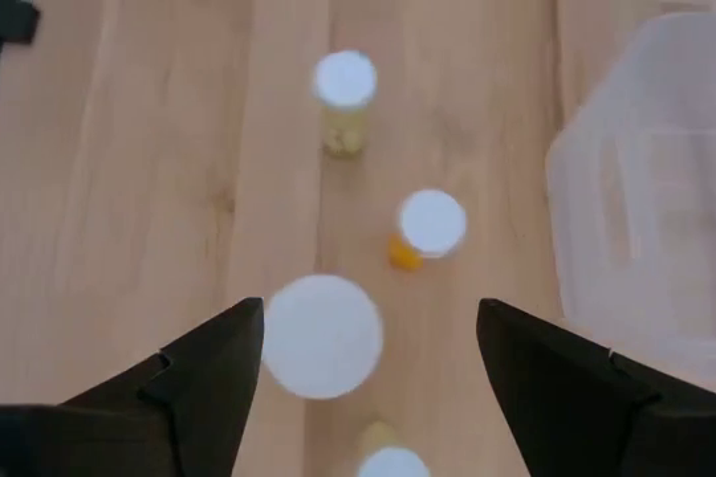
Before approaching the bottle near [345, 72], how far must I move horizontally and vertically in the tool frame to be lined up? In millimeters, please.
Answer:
7 millimetres left, then 59 millimetres up
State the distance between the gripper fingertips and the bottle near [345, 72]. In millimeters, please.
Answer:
115 millimetres
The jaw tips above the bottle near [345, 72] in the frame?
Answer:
No
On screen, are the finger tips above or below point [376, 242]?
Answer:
Below
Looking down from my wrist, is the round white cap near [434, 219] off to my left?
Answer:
No
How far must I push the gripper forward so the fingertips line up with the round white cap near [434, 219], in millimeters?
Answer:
63 millimetres
